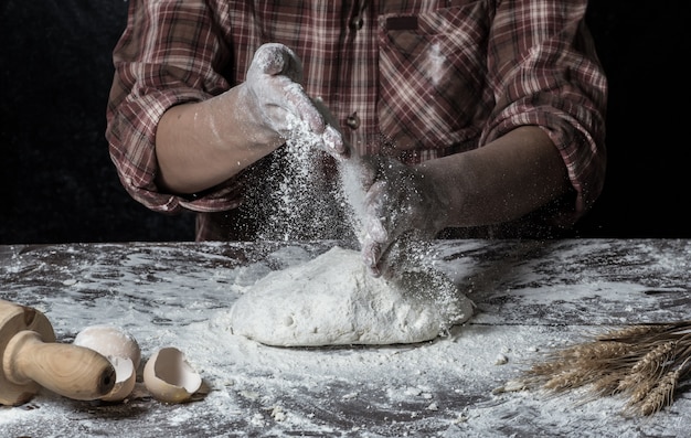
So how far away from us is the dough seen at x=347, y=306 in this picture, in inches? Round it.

60 inches, roughly.

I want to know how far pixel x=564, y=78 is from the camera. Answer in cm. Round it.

Somewhere near 200 centimetres.

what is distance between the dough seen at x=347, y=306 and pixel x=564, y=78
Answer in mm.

Approximately 613 millimetres.

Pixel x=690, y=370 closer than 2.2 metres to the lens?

yes

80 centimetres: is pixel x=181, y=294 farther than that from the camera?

yes

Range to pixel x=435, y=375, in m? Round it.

Roughly 1.46 metres from the viewpoint.

